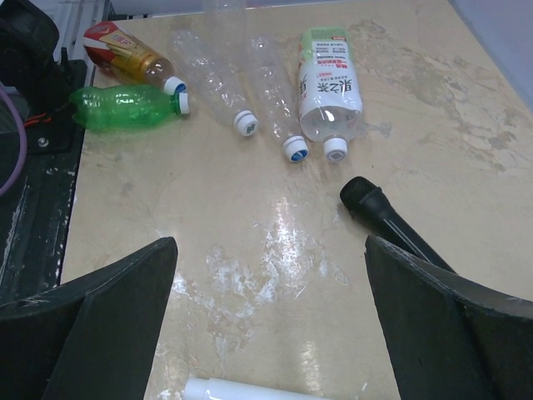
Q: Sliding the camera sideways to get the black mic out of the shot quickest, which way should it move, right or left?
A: left
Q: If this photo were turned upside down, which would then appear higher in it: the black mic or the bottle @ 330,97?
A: the black mic
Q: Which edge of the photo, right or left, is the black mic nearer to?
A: right
